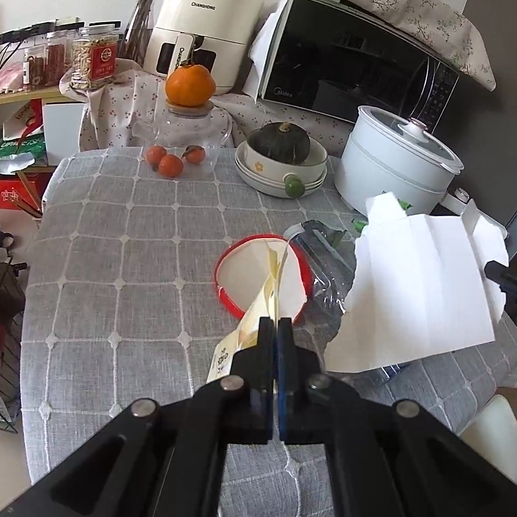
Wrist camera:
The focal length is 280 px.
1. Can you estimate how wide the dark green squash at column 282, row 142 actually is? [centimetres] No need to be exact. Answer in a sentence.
The dark green squash at column 282, row 142 measures 11 cm across.
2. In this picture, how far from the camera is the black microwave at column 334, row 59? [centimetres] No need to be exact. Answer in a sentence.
The black microwave at column 334, row 59 has a depth from the camera of 47 cm.
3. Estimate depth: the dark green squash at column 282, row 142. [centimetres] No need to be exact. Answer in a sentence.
Along the camera's viewing axis, the dark green squash at column 282, row 142 is 45 cm out.
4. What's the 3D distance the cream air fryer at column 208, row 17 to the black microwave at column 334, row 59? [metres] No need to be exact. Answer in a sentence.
From the cream air fryer at column 208, row 17 to the black microwave at column 334, row 59 it is 0.28 m.
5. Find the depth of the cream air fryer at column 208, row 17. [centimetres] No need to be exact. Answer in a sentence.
The distance between the lens and the cream air fryer at column 208, row 17 is 42 cm.
